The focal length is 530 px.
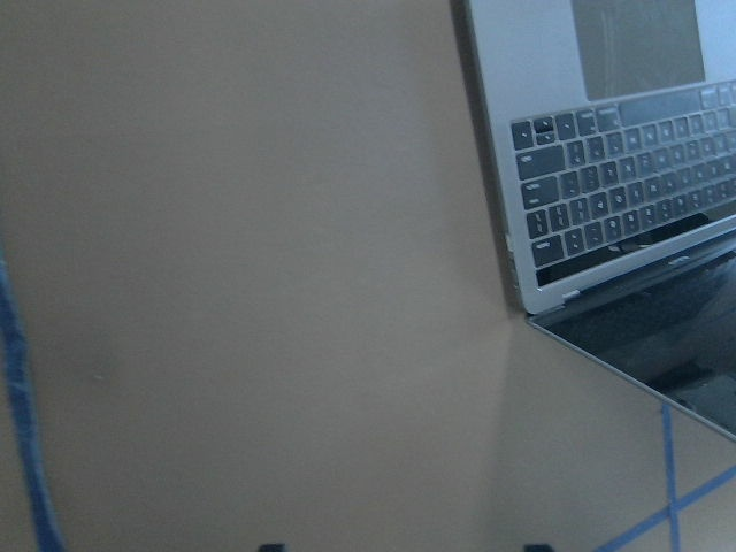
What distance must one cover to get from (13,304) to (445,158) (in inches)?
8.89

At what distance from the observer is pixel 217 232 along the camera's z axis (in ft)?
0.83

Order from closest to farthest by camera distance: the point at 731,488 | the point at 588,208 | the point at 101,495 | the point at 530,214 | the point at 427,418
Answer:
1. the point at 101,495
2. the point at 427,418
3. the point at 530,214
4. the point at 588,208
5. the point at 731,488

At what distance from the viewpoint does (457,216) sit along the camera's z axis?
315 millimetres

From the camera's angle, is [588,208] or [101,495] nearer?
[101,495]

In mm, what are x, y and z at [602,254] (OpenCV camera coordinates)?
(157, -16, 359)

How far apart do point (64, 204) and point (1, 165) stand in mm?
27

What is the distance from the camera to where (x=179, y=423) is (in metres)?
0.25

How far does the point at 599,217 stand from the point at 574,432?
0.482ft

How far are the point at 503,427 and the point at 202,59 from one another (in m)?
0.27

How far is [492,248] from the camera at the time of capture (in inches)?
12.92

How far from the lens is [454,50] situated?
311 mm

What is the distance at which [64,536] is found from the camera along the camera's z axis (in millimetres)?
226

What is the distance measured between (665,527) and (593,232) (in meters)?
0.24

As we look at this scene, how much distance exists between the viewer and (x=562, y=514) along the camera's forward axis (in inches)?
14.21

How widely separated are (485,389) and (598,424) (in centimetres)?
10.7

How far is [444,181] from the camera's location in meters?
0.31

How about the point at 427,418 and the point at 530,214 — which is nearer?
the point at 427,418

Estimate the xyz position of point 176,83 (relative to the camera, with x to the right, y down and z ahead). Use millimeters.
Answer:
(-87, -89, 243)

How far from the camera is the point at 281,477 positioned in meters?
0.27

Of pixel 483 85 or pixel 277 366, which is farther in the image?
pixel 483 85

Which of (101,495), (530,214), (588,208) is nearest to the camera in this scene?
(101,495)

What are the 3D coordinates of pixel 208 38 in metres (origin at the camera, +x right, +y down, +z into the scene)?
(-0.074, -0.112, 0.249)
